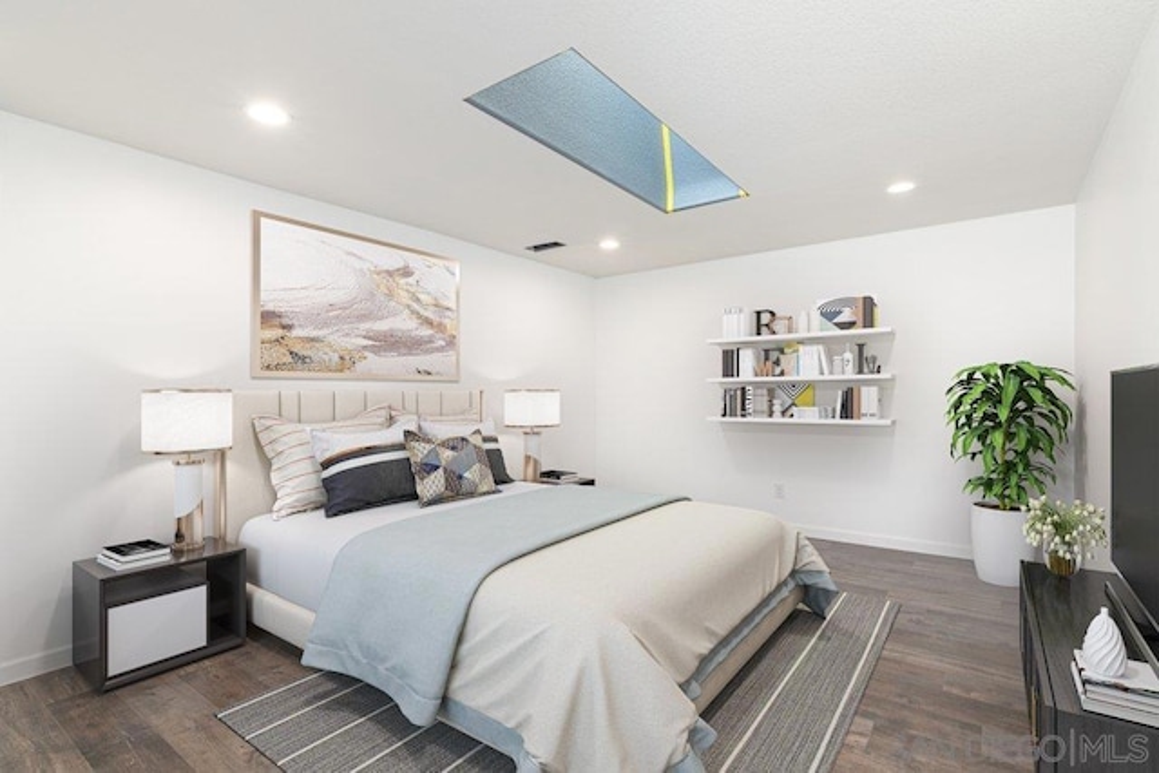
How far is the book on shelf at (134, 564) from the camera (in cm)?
238.3
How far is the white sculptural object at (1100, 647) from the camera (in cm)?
139.9
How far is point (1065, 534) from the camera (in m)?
2.21
